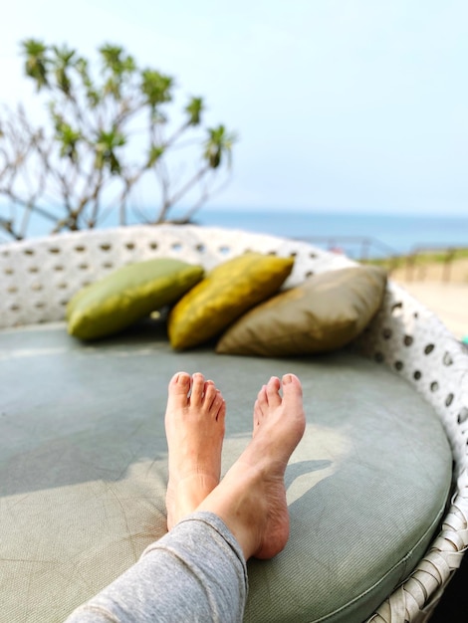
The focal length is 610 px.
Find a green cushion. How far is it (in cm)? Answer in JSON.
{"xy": [310, 315], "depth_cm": 143.4}
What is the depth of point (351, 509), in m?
0.881
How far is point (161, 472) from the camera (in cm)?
96.7
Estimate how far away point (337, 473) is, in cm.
95.3
